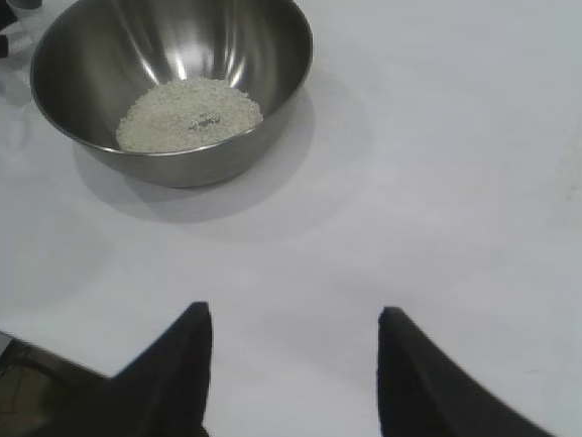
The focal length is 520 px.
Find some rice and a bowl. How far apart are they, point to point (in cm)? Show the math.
Rice: at (197, 112), depth ≈ 34.0 cm
Bowl: at (145, 31), depth ≈ 34.2 cm
Gap in the image plane ≈ 6.3 cm
Depth gap = 34.2 − 34.0 = 0.2 cm
Total distance = √(gap in the image plane² + depth gap²) = √(6.3² + 0.2²) = 6.3 cm
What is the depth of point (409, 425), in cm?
9.7
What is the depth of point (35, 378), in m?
0.265
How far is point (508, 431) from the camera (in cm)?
7.5
